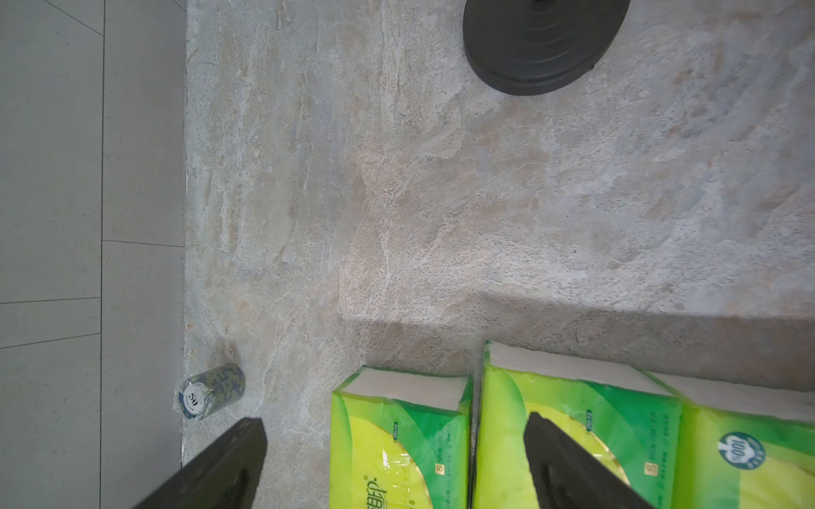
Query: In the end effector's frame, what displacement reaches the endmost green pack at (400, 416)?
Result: Right 0.003 m; down 0.073 m; forward 0.060 m.
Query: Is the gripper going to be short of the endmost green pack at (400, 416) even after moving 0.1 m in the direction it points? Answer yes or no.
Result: No.
